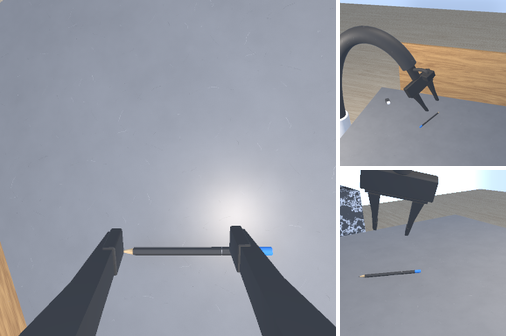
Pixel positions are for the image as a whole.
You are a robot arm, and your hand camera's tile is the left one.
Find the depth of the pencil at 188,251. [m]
Roughly 0.263 m.
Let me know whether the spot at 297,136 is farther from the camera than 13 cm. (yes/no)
Yes.
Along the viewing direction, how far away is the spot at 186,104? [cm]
Roughly 29.1 cm.
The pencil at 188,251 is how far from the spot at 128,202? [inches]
Roughly 3.2 in.
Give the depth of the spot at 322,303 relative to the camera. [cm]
Roughly 23.3 cm.
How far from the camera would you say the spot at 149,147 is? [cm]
Roughly 29.7 cm.
